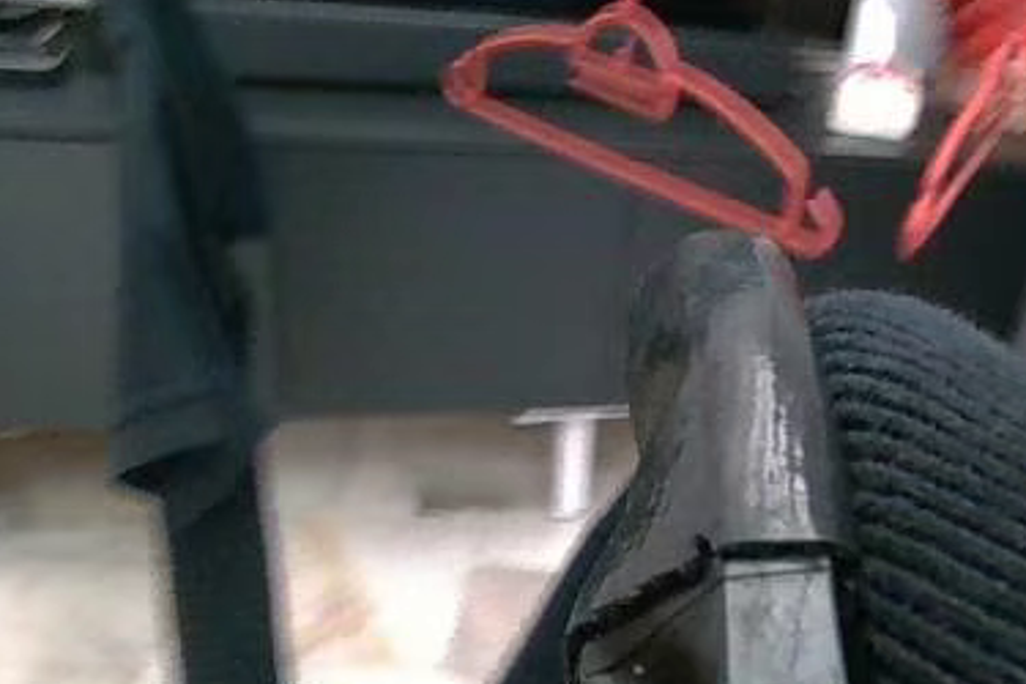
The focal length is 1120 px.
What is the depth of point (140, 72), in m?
0.643
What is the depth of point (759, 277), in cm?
8.3
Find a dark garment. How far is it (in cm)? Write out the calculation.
Position in the image: (190, 425)
Opposite edges: (118, 408), (255, 402)
Span in pixels = √((255 - 118)² + (408 - 402)²) = 137 px
Real span ≈ 8.0 cm
Distance from the camera = focal length × real span / span in pixels = 1120 × 8.0 / 137 = 65.4 cm
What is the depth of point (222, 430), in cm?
68.2
